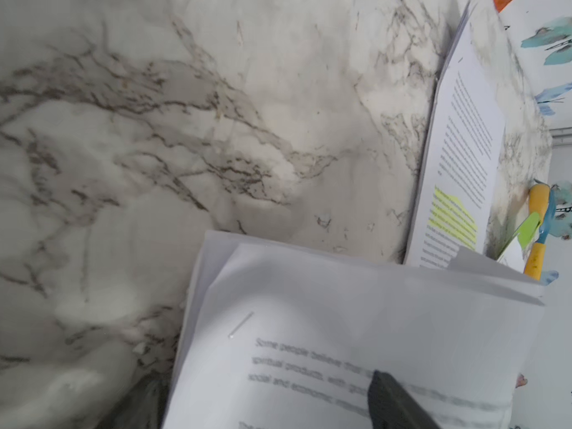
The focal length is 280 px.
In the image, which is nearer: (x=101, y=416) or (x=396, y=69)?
(x=101, y=416)

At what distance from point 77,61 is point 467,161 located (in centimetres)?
32.6

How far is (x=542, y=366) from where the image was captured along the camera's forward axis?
704 mm

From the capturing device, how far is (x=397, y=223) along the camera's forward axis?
0.21m

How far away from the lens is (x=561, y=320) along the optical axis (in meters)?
0.70

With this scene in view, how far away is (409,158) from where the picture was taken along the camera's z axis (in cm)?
21.4

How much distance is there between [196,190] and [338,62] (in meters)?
0.10

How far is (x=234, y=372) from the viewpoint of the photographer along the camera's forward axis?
0.10 meters

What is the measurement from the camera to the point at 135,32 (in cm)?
8.2

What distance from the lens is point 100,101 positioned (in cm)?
7.7

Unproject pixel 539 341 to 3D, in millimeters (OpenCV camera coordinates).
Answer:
(601, 286, 715)

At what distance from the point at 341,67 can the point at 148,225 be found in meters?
0.12

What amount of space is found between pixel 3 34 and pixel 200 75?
5.1 centimetres

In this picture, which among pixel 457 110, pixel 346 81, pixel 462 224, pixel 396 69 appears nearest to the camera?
pixel 346 81

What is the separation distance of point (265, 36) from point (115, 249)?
95 millimetres

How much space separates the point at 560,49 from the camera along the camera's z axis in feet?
1.47

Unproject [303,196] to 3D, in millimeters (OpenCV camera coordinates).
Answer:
(8, -8, 139)

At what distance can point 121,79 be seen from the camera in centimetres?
8.0

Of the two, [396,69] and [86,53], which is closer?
[86,53]

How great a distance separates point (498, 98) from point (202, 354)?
0.42 meters

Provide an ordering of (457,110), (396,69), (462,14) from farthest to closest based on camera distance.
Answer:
(457,110) → (462,14) → (396,69)

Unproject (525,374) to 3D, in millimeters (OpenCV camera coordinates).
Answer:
(579, 367, 721)

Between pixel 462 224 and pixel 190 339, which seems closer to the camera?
pixel 190 339
